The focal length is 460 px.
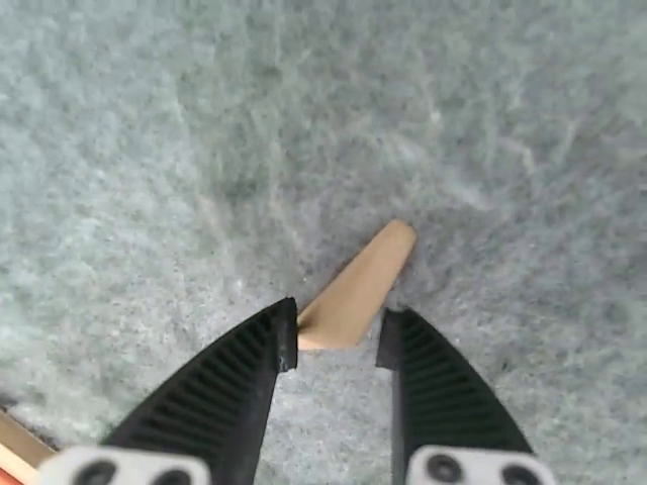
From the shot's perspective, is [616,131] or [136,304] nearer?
[616,131]

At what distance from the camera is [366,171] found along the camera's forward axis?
0.363ft

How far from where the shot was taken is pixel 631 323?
11.5 cm

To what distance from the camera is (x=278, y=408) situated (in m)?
0.14

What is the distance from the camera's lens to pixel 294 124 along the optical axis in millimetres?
109

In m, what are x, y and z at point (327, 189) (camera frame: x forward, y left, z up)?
(0.113, -0.002, 0.012)

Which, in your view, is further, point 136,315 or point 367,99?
point 136,315

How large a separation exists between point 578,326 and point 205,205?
101mm

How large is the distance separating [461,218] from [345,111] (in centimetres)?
3.8

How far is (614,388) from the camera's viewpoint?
12.3cm

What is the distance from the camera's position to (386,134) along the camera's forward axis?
10.7cm

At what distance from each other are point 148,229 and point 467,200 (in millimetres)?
83

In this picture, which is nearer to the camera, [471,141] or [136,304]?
[471,141]

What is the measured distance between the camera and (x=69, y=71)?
11.2 centimetres

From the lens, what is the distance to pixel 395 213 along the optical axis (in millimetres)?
113

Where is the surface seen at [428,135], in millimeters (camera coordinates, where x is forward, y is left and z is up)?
(106, -25, 23)

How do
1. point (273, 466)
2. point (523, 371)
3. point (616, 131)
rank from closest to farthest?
point (616, 131) → point (523, 371) → point (273, 466)

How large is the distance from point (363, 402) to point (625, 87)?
0.337ft

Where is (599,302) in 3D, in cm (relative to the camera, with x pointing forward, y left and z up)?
(11.5, -7.0, -1.6)

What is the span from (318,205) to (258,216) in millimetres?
16

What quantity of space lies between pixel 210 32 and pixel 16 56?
0.165ft

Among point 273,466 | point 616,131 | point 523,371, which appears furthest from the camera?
point 273,466

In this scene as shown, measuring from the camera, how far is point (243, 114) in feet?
0.36
